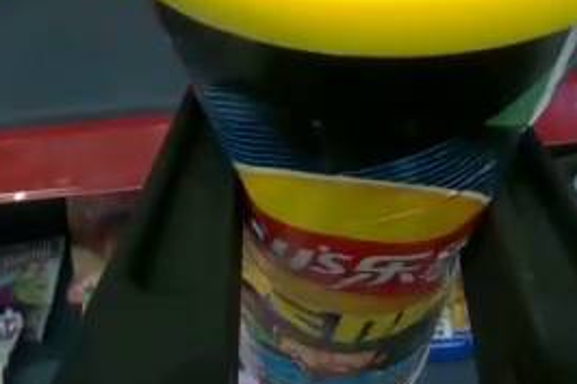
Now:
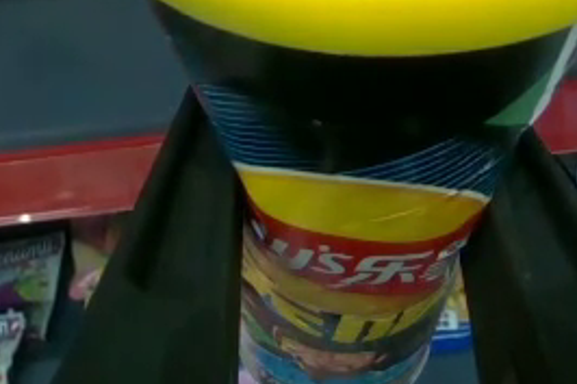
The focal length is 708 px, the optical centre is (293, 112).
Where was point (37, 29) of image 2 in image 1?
[48, 19]
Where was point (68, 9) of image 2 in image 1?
[78, 2]
